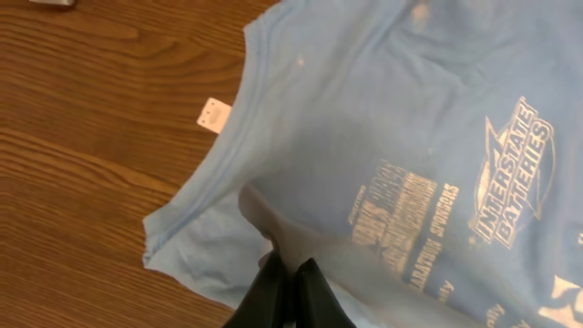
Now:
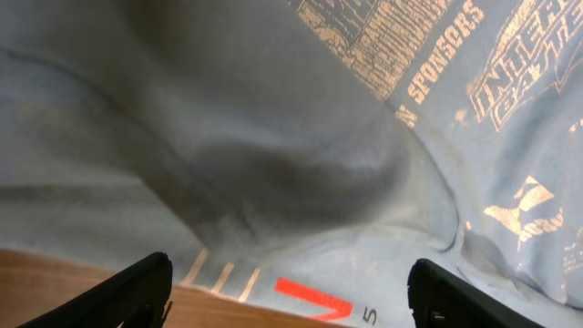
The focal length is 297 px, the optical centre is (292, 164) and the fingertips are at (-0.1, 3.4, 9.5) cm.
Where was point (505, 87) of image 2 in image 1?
[494, 221]
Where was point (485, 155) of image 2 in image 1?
[509, 265]
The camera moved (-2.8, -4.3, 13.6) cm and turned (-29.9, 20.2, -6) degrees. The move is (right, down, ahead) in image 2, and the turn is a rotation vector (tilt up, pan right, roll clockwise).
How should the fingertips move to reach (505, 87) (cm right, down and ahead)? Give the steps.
Same point in image 1: (494, 221)
Lens distortion: small
Without the rotation = (494, 221) rotated by (29.9, -20.2, 6) degrees = (369, 77)
Shift in x = 369 - 505 = -136 px
Pixels from centre = 369 - 292 = 77 px
Depth = (focal length * move right - pixels from centre * move ahead) / shift = (297 * (-2.8) - 77 * 13.6) / (-136) = (-831.6 - 1047.2) / (-136) = -1878.8 / (-136) = 13.8 cm
Right of the camera = (x - centre x) * depth / focal length = (505 - 292) * 13.8 / 297 = 9.9 cm
Down from the camera = (y - centre y) * depth / focal length = (87 - 164) * 13.8 / 297 = -3.6 cm
From the fingertips = (right, down, depth) - fingertips = (9.9, -3.6, 13.8) - (-0.1, 3.4, 9.5) = (10.0, -7.0, 4.3) cm
Between the fingers? no
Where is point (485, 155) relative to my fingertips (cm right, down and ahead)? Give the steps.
Same point in image 1: (509, 265)
Lens distortion: small
Without the rotation = (509, 265) rotated by (29.9, -20.2, 6) degrees = (369, 114)
Shift in x = 369 - 485 = -116 px
Pixels from centre = 369 - 292 = 77 px
Depth = (focal length * move right - pixels from centre * move ahead) / shift = (297 * (-2.8) - 77 * 13.6) / (-116) = (-831.6 - 1047.2) / (-116) = -1878.8 / (-116) = 16.2 cm
Right of the camera = (x - centre x) * depth / focal length = (485 - 292) * 16.2 / 297 = 10.5 cm
Down from the camera = (y - centre y) * depth / focal length = (155 - 164) * 16.2 / 297 = -0.5 cm
From the fingertips = (right, down, depth) - fingertips = (10.5, -0.5, 16.2) - (-0.1, 3.4, 9.5) = (10.6, -3.9, 6.7) cm
Between the fingers? no
